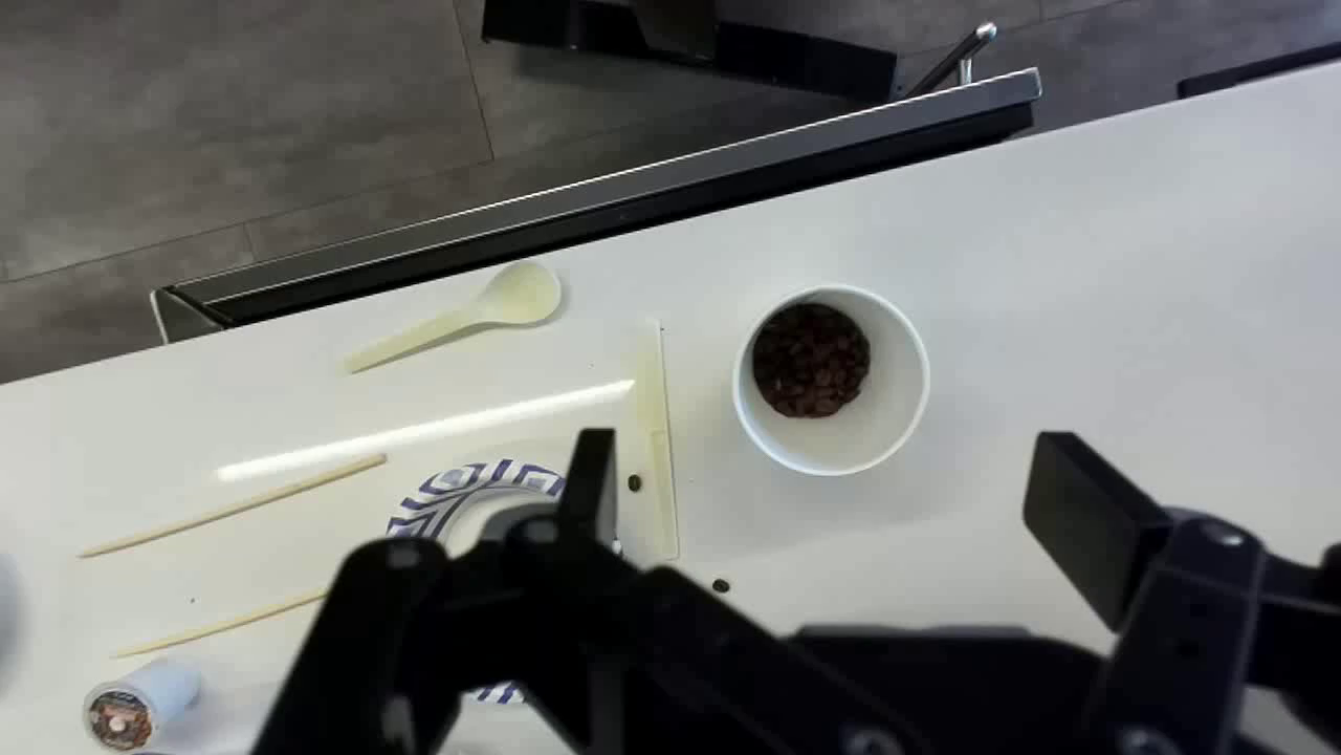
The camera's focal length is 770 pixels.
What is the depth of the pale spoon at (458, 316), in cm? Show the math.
Real size: about 13.9 cm
Edge pixels: (355, 351), (561, 282)
Size in pixels = sqrt((561 - 355)^2 + (351 - 282)^2) = 217 px
Distance from the camera = focal length * real size / size in pixels = 770 * 13.9 / 217 = 49.3 cm
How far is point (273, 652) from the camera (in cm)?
51.5
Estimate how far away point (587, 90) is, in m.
1.294
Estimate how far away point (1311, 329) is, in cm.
44.4
